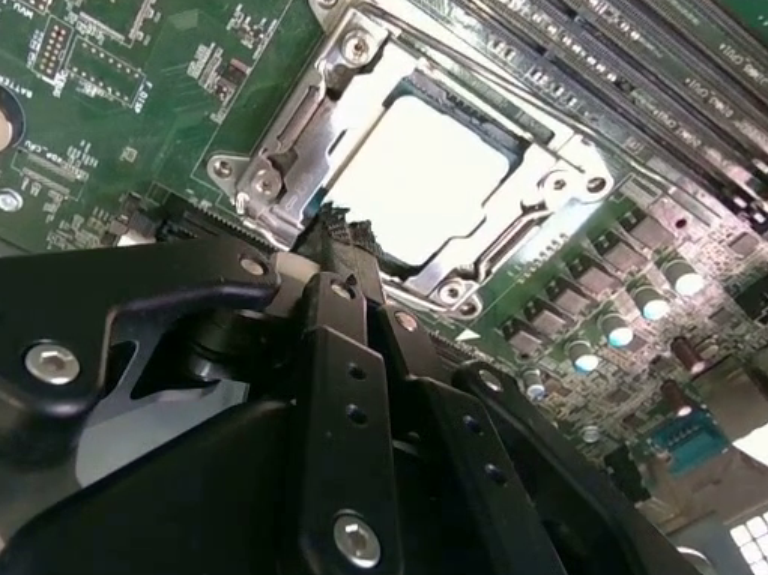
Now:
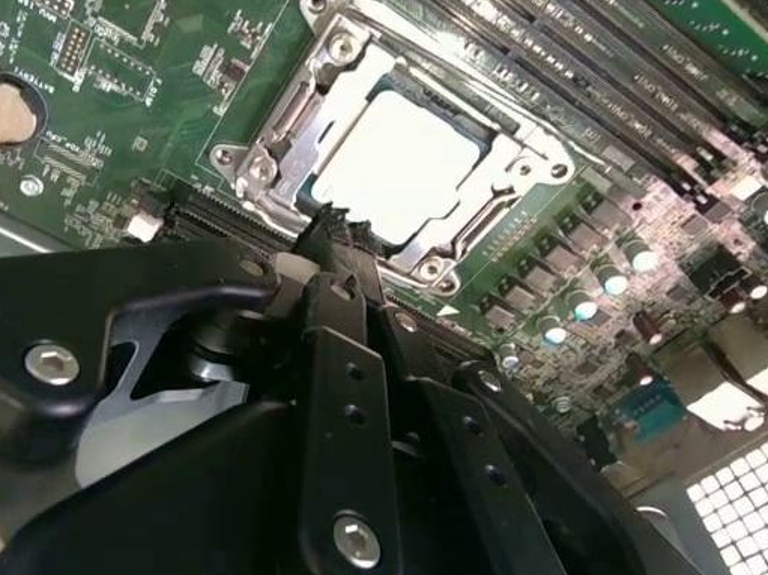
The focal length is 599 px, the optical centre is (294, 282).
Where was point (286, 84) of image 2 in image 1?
[292, 89]
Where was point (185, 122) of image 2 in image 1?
[179, 130]
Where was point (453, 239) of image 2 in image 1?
[476, 259]
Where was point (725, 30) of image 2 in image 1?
out of view
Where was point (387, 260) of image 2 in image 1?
[403, 282]
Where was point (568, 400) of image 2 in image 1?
[596, 429]
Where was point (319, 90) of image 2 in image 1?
[330, 95]
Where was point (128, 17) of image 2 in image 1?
[114, 12]
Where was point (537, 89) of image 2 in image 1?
[575, 94]
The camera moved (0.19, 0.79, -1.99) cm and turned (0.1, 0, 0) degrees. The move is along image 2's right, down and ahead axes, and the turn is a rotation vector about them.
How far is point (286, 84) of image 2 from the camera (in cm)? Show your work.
Match in image 1: (292, 89)
Lens distortion: small
Without the rotation = (292, 89) rotated by (-0.1, 0, 0) degrees = (292, 90)
Parallax in x = 292 - 286 = 6 px, too small to triangulate
Depth ≈ 17.9 cm
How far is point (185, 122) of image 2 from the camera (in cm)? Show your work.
Match in image 1: (179, 130)
Lens distortion: small
Without the rotation = (179, 130) rotated by (-0.1, 0, 0) degrees = (179, 131)
Parallax in y = 131 - 122 = 9 px, too small to triangulate
Depth ≈ 19.0 cm
